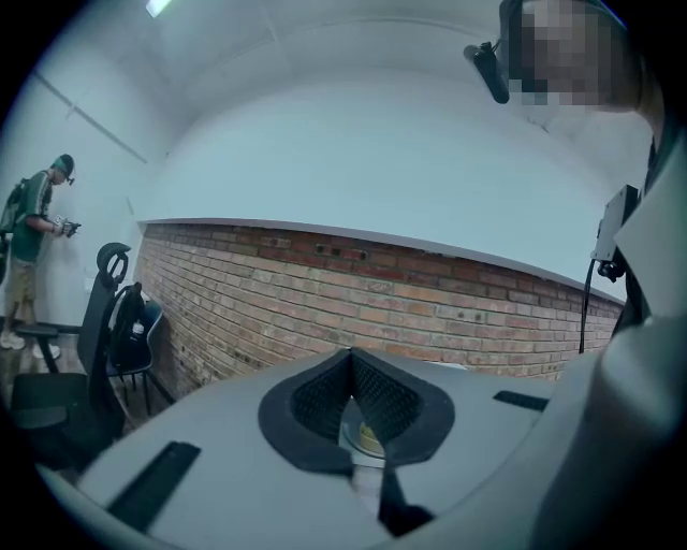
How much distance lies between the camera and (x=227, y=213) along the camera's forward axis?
2.199 ft

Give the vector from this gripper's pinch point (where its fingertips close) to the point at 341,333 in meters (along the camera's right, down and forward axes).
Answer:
(-0.019, 0.189, 0.514)

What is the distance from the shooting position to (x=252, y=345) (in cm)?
65.9

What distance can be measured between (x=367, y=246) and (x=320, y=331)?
40.7 cm

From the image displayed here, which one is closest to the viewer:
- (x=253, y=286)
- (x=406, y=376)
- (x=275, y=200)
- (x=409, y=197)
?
(x=406, y=376)

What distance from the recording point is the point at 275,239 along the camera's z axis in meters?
0.752

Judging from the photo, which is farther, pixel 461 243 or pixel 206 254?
pixel 206 254

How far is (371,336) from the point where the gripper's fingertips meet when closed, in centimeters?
54.3

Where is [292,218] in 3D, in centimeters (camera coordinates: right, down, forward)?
(-20.5, -21.5, 60.4)

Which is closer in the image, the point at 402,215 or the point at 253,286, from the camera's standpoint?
the point at 402,215

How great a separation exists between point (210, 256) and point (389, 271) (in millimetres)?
991

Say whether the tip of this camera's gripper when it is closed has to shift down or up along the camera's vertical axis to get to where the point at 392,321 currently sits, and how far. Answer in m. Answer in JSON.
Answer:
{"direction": "down", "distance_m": 0.138}

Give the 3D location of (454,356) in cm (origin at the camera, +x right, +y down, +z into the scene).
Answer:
(44.6, 33.8, 54.1)

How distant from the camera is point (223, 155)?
0.797m

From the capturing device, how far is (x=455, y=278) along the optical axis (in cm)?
60.2

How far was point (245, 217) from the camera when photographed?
64.4cm

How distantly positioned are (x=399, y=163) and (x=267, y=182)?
60.5cm

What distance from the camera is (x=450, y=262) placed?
617mm

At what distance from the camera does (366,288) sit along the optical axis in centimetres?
64.8

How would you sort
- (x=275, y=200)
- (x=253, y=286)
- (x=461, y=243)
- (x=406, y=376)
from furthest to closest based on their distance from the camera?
(x=253, y=286) > (x=275, y=200) > (x=461, y=243) > (x=406, y=376)

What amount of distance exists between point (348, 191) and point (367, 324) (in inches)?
20.87

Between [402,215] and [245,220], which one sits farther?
[245,220]

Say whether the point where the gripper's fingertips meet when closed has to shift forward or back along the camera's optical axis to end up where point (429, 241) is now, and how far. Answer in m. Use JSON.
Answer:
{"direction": "forward", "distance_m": 0.409}

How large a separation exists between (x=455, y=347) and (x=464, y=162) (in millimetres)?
819

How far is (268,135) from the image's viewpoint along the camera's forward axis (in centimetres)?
75.6

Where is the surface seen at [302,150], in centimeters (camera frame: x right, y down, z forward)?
(-21.1, -60.8, 68.0)

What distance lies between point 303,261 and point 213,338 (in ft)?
2.161
